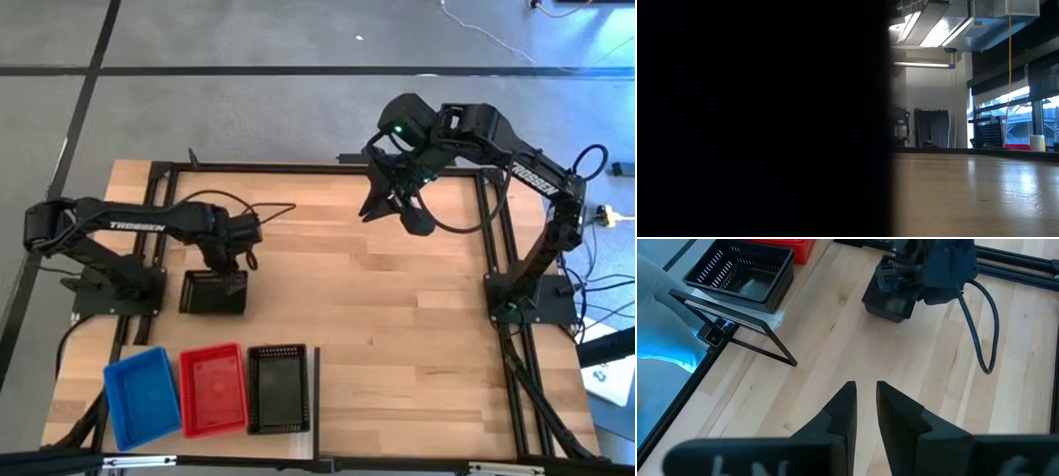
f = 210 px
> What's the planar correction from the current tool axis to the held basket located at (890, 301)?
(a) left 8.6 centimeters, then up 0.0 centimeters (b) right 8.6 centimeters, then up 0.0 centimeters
(b)
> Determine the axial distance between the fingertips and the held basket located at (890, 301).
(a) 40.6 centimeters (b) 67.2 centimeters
(a)
